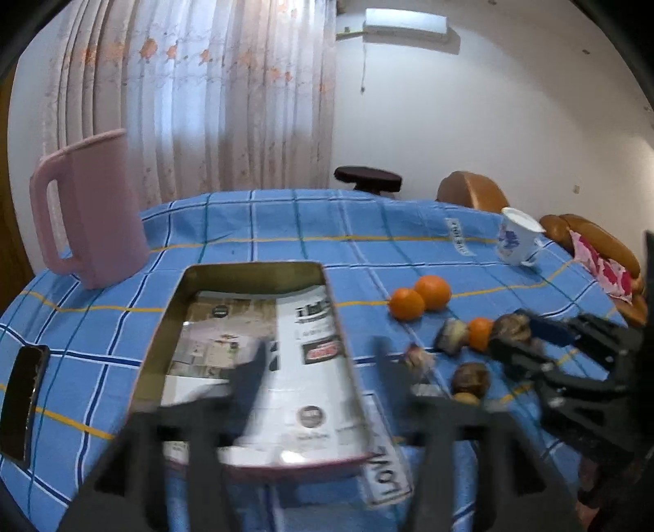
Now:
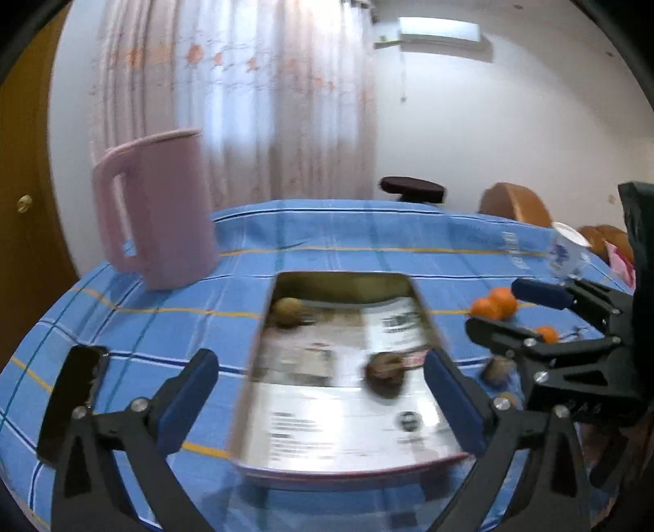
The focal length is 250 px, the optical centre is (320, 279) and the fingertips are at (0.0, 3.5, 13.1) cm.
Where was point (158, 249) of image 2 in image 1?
[89, 251]
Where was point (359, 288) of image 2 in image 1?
[270, 278]
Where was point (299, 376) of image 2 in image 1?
[204, 368]
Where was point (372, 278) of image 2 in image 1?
[282, 268]
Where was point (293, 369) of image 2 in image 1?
[199, 362]
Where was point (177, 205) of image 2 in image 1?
[103, 207]
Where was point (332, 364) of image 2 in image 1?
[238, 356]
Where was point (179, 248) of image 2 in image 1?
[107, 248]
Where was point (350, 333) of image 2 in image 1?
[260, 324]
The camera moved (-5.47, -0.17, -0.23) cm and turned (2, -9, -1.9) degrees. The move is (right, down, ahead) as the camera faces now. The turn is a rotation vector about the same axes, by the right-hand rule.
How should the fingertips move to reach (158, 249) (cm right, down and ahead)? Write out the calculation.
Same point in image 1: (89, 251)
Lens distortion: too large to triangulate
Depth by eye ≈ 27.9 cm
Right of the camera ≈ -21.4 cm
Down from the camera ≈ -4.0 cm
Offset = (right, down, depth) - fingertips = (-21.4, -4.0, 27.9) - (0.0, 3.5, 13.1) = (-21.4, -7.5, 14.8) cm
Between the fingers? no
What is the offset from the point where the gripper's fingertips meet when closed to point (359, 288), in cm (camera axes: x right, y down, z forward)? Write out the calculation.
Same point in image 1: (270, 278)
Lens distortion: small
With the camera's turn undone = (270, 278) rotated by (-2, 9, 1.9) degrees = (310, 286)
Disparity in x = 310 - 359 = -49 px
Pixels from centre = 310 - 320 = -10 px
Depth = (focal length * move right - pixels from centre * move ahead) / disparity = (250 * (-5.47) - (-10) * (-0.23)) / (-49) = (-1367.5 - 2.3) / (-49) = -1369.8 / (-49) = 28.0 cm
Right of the camera ≈ 4.5 cm
Down from the camera ≈ 0.9 cm
Offset = (right, down, depth) - fingertips = (4.5, 0.9, 28.0) - (0.0, 3.5, 13.1) = (4.5, -2.6, 14.9) cm
Between the fingers? no
